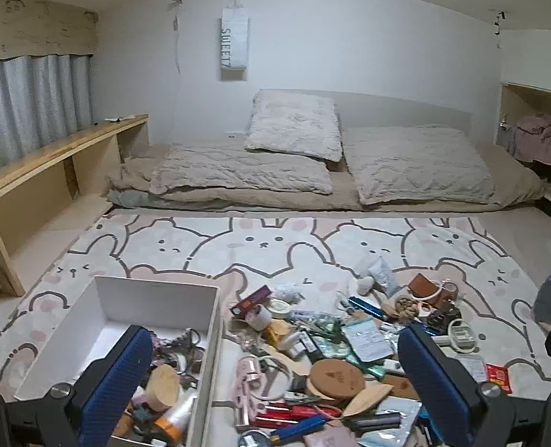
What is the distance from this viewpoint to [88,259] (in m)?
0.715

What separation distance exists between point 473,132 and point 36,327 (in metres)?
2.040

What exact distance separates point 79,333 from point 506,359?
0.846 meters

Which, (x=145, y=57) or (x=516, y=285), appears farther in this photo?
(x=145, y=57)

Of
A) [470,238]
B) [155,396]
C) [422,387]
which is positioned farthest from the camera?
[470,238]

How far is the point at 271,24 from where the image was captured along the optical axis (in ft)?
3.706

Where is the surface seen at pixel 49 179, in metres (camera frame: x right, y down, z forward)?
(-0.890, -0.194, 0.900)

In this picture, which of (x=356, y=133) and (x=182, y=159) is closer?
(x=182, y=159)

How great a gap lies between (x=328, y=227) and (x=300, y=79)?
2.515 ft

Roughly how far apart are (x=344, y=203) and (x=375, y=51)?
0.807 metres

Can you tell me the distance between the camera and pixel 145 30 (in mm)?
1103

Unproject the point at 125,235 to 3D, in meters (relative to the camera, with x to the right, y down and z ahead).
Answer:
(-0.476, 0.033, 0.850)

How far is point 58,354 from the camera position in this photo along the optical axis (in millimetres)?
343

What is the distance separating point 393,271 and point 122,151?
136.2 cm

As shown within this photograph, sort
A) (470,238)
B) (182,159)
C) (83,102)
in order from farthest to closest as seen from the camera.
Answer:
(83,102) → (182,159) → (470,238)

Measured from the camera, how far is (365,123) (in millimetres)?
1346

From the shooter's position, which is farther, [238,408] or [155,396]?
[238,408]

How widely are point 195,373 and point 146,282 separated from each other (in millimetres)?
188

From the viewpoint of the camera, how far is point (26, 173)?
0.535m

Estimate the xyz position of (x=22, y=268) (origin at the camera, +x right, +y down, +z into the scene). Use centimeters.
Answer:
(-73.5, 11.4, 61.0)

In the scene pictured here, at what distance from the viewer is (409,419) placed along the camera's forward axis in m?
0.330

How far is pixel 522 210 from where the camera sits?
3.359ft

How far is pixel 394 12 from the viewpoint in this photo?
1075mm
